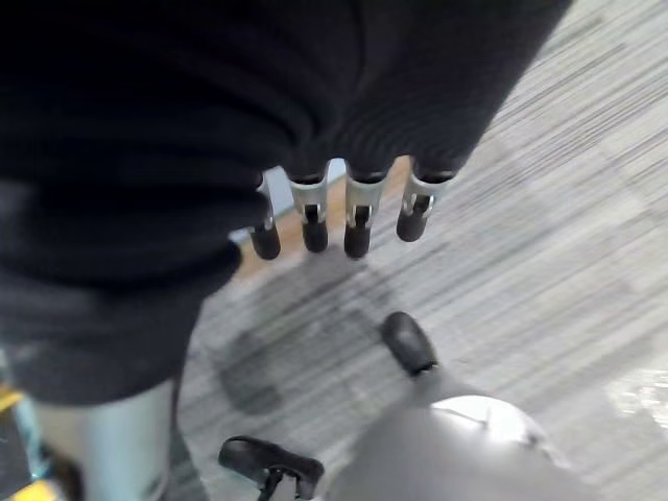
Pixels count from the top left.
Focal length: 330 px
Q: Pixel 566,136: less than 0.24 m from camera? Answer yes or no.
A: No.
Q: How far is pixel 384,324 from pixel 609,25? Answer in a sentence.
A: I'd say 0.678 m.
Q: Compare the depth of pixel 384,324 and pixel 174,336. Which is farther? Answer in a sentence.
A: Pixel 384,324 lies farther out.
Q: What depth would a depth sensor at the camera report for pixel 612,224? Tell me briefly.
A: 0.559 m, roughly.
